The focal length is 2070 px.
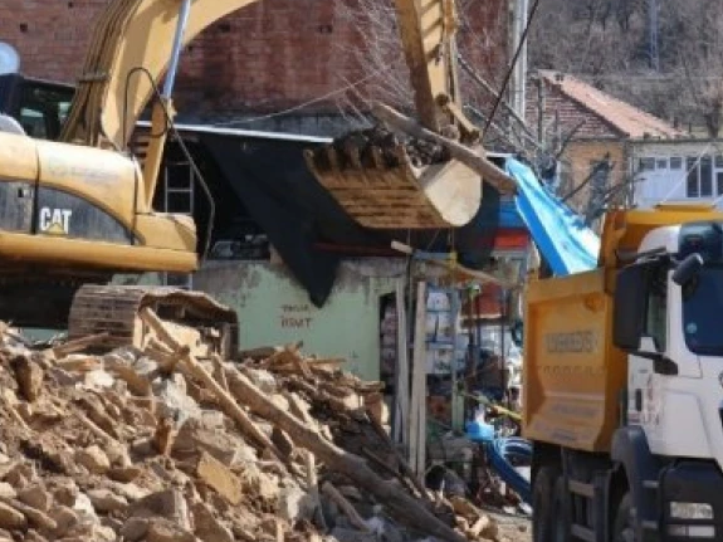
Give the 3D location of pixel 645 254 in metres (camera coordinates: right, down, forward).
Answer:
(2.00, -0.11, 14.56)

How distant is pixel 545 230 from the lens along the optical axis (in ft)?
76.9

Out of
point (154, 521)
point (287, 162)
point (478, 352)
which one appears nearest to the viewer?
point (154, 521)

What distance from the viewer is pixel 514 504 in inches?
901

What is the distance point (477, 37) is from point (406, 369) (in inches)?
555

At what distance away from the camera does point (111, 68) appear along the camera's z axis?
18.4 meters

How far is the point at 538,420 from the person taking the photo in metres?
17.9

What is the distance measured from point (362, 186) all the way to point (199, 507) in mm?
7192

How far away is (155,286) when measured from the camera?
20268mm

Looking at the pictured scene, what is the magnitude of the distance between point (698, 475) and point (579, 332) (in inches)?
121

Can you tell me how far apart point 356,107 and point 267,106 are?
63.0 inches

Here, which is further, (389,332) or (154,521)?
(389,332)

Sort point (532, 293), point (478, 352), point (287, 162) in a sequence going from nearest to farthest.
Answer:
1. point (532, 293)
2. point (287, 162)
3. point (478, 352)

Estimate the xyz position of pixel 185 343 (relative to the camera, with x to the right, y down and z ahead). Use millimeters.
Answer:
(-1426, 590, 16795)

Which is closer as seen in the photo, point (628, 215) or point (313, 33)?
point (628, 215)

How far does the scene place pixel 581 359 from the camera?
16.4 metres

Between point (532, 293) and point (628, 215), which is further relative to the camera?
point (532, 293)

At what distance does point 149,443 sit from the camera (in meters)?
14.3

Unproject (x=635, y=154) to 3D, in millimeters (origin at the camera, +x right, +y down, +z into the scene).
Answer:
(7131, -3042, 53875)

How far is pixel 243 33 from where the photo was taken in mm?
33975

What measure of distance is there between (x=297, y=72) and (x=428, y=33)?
1286 cm

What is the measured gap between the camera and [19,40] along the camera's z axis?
33966mm

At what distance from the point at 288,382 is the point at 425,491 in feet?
5.97
